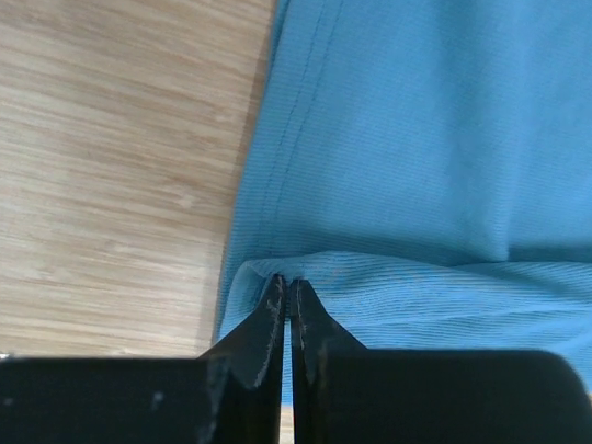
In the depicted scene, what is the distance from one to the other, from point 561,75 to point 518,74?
0.024m

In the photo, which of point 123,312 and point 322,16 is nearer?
point 322,16

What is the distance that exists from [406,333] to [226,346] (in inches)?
4.87

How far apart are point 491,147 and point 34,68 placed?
6.34 inches

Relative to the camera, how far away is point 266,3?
138 mm

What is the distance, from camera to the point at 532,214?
18.8 cm

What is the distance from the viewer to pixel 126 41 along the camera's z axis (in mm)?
134

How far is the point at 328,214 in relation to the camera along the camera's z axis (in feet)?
0.550

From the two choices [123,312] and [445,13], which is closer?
[445,13]

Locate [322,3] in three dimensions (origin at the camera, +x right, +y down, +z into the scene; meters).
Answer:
(0.009, -0.071, 0.140)

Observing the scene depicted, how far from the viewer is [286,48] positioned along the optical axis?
0.143 metres

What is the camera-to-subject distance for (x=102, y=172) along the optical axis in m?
0.148

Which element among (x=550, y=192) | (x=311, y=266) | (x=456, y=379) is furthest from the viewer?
(x=550, y=192)

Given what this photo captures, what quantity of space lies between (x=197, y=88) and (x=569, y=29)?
0.455 ft

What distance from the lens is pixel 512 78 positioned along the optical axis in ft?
0.517

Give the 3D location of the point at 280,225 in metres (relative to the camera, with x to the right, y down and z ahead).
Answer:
(-0.006, 0.001, 0.165)

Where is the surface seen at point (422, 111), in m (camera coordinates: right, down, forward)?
(0.047, -0.041, 0.161)

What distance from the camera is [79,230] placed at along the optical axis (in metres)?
0.154

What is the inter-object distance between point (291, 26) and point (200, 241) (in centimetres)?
8.3

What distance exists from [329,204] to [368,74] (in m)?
0.049

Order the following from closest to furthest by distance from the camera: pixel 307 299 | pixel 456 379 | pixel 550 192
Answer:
pixel 456 379 < pixel 307 299 < pixel 550 192

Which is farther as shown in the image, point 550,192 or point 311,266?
point 550,192

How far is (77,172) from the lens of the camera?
0.147 metres
